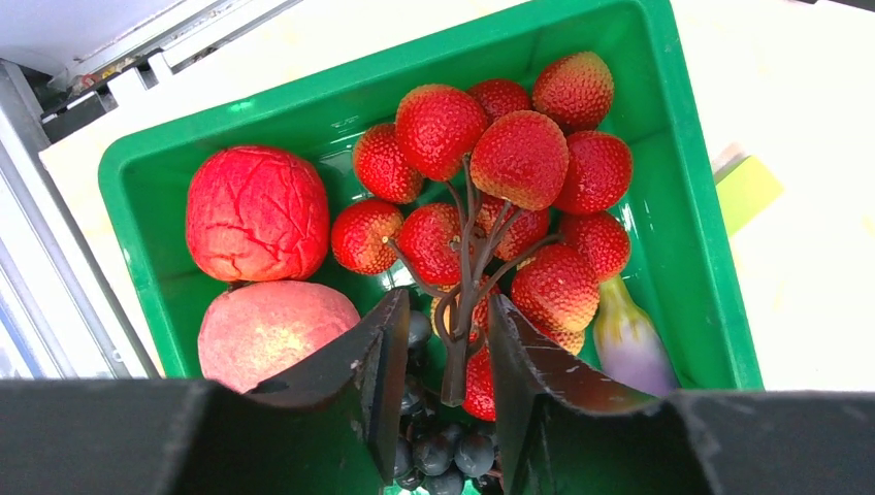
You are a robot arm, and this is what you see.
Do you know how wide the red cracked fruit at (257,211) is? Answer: 0.06 m.
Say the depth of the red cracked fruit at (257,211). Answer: 0.19 m.
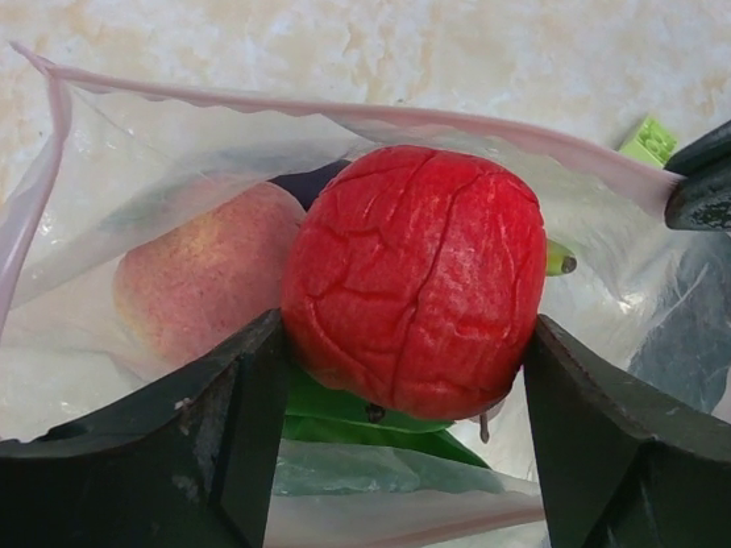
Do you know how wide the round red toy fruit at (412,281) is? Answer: 0.06 m.
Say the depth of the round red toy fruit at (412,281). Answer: 0.12 m.
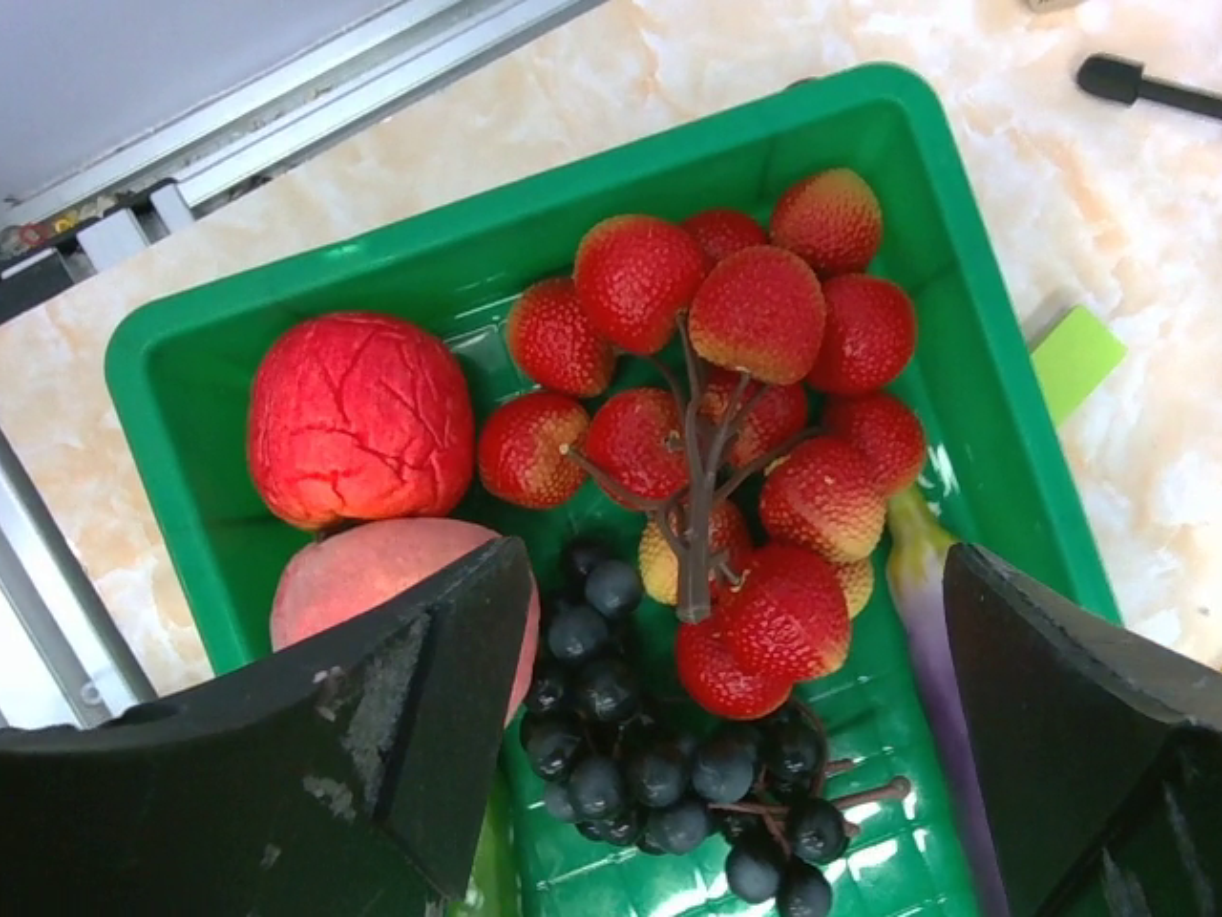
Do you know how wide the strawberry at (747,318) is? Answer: 0.04 m.
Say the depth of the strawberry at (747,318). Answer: 0.22 m.
